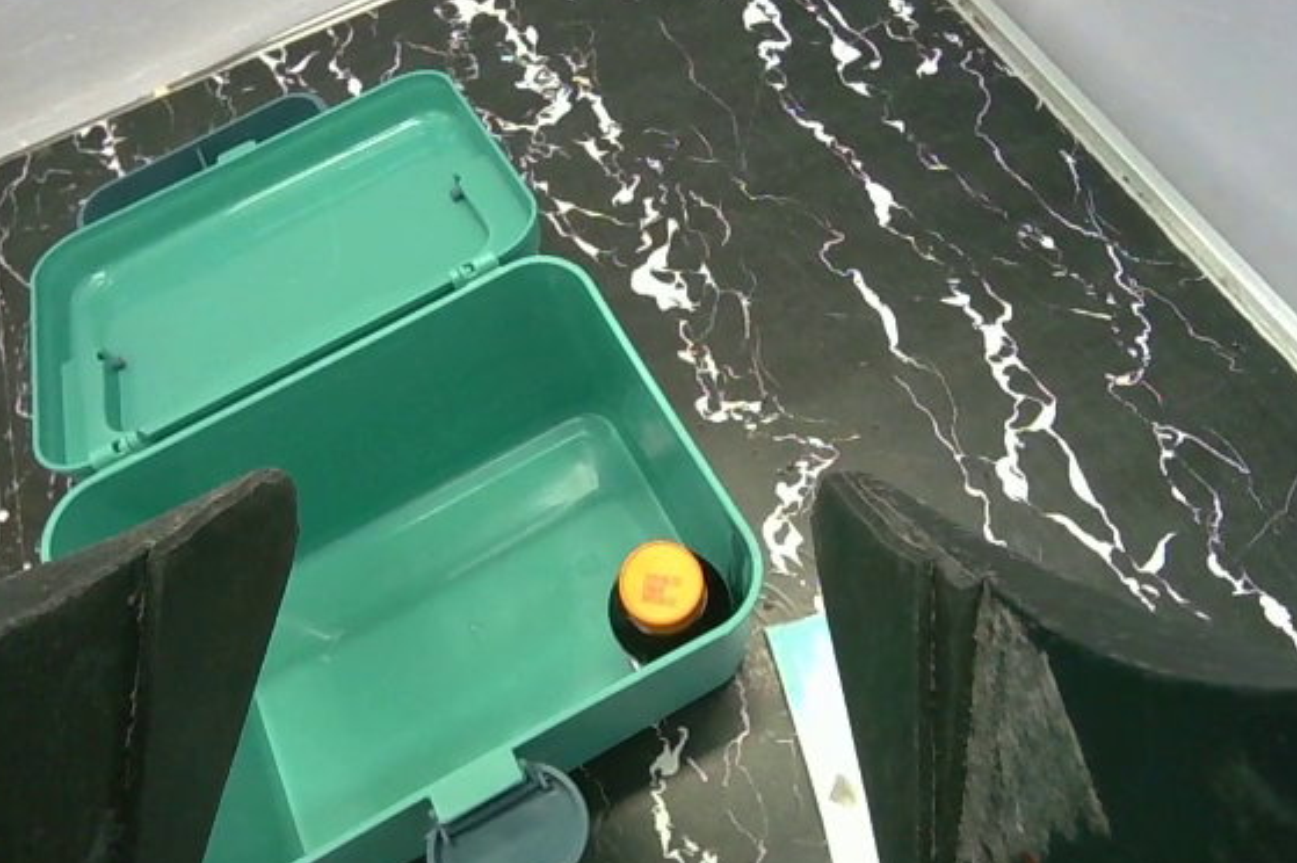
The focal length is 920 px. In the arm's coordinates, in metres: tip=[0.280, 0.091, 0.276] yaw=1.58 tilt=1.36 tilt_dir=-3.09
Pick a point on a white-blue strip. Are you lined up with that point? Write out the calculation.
White-blue strip: pixel (822, 750)
Going straight down, the gripper lands at: (666, 677)
Gap right in the picture ≈ 0.054 m
Gap up in the picture ≈ -0.017 m
Picture right, in the arm's axes = (cos(yaw), sin(yaw)) = (cos(1.58), sin(1.58)) = (-0.009, 1.000)
Picture up, in the arm's axes = (-sin(yaw), cos(yaw)) = (-1.000, -0.009)
Move = gap right × picture right + gap up × picture up = 0.054 × (-0.009, 1.000) + (-0.017) × (-1.000, -0.009) = (0.017, 0.054) m
Goal = tip + move = (0.280, 0.091) + (0.017, 0.054) = (0.297, 0.145) m
Length of the move = √(0.017² + 0.054²) = 0.057 m
Lined up (within 0.02 m)? 0.057 ≥ 0.02, so no
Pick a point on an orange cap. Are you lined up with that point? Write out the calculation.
Orange cap: pixel (664, 588)
Going straight down, the gripper lands at: (666, 677)
Gap right in the picture ≈ 0.002 m
Gap up in the picture ≈ 0.025 m
Picture right, in the arm's axes = (cos(yaw), sin(yaw)) = (cos(1.58), sin(1.58)) = (-0.009, 1.000)
Picture up, in the arm's axes = (-sin(yaw), cos(yaw)) = (-1.000, -0.009)
Move = gap right × picture right + gap up × picture up = 0.002 × (-0.009, 1.000) + 0.025 × (-1.000, -0.009) = (-0.025, 0.002) m
Goal = tip + move = (0.280, 0.091) + (-0.025, 0.002) = (0.255, 0.093) m
Length of the move = √((-0.025)² + 0.002²) = 0.025 m
Lined up (within 0.02 m)? 0.025 ≥ 0.02, so no
